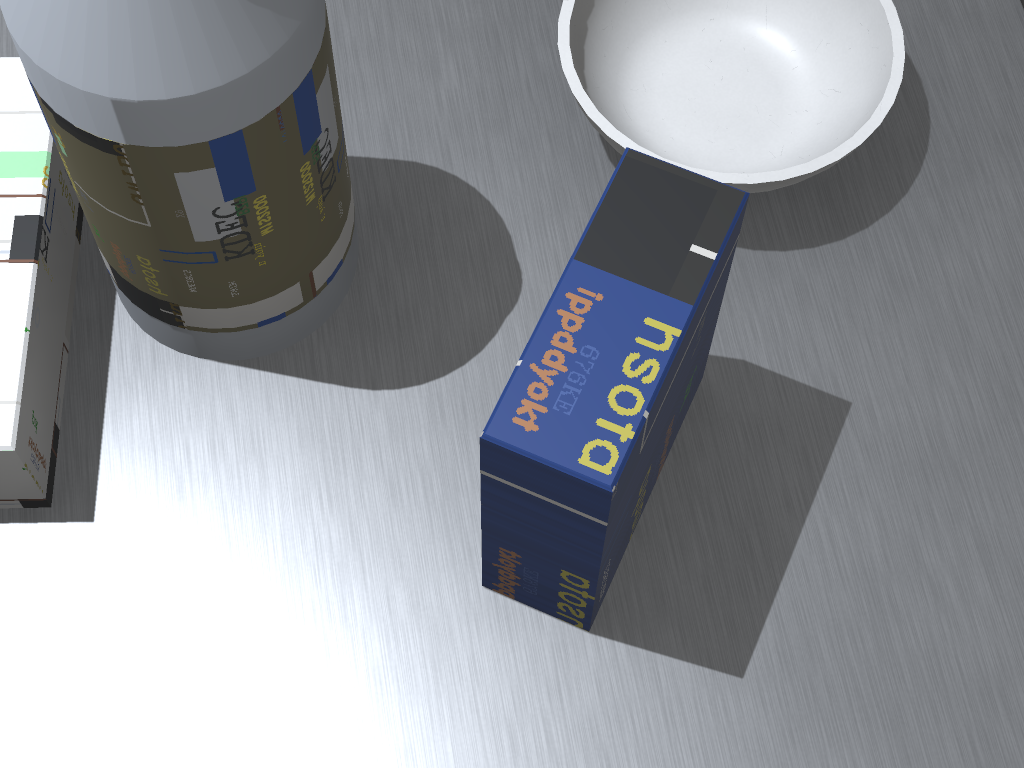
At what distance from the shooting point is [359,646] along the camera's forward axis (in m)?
0.380

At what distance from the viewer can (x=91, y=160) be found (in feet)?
1.117

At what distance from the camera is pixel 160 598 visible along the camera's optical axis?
0.384 metres

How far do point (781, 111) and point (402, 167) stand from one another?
104 millimetres

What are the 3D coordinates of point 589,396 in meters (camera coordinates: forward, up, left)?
(0.313, -0.002, -0.015)

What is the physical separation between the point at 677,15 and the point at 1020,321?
0.411 feet

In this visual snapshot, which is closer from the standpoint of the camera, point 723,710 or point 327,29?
point 327,29

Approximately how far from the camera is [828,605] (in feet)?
1.264

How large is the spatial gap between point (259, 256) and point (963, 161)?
194 mm

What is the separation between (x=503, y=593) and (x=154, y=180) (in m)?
0.124

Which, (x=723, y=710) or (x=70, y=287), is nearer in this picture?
(x=723, y=710)

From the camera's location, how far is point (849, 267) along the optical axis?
16.78 inches

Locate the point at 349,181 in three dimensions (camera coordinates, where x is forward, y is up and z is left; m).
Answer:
(0.400, 0.049, 0.040)

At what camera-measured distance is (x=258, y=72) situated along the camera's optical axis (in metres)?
0.320

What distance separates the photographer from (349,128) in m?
0.444

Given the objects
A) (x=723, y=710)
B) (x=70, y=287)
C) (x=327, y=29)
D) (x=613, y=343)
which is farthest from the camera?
(x=70, y=287)

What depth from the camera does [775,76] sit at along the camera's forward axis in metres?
0.448
